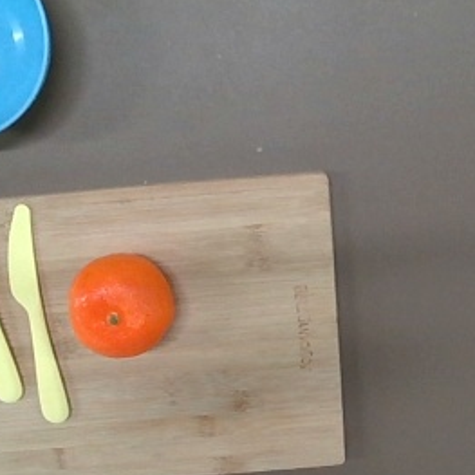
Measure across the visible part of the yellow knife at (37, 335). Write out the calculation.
Real size ≈ 16.8 cm
Endpoints: (13, 213), (55, 422)
Size in the image = sqrt((55 - 13)^2 + (422 - 213)^2) = 213 px
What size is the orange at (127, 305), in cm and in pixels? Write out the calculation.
Real size ≈ 7.3 cm
Endpoints: (69, 305), (174, 305)
Size in the image = 174 - 69 = 105 px
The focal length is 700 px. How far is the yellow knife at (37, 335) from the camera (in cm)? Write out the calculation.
Distance from the camera = focal length * real size / size in the image = 700 * 16.8 / 213 = 55.2 cm
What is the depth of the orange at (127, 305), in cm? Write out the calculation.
Distance from the camera = focal length * real size / size in the image = 700 * 7.3 / 105 = 48.7 cm
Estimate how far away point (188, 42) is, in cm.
50.5
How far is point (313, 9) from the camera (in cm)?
50.1
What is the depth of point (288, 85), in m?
0.513
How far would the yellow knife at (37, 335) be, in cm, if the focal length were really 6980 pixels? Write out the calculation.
Distance from the camera = focal length * real size / size in the image = 6980 * 16.8 / 213 = 550.5 cm
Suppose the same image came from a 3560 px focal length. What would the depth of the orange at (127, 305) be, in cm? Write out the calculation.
Distance from the camera = focal length * real size / size in the image = 3560 * 7.3 / 105 = 247.5 cm
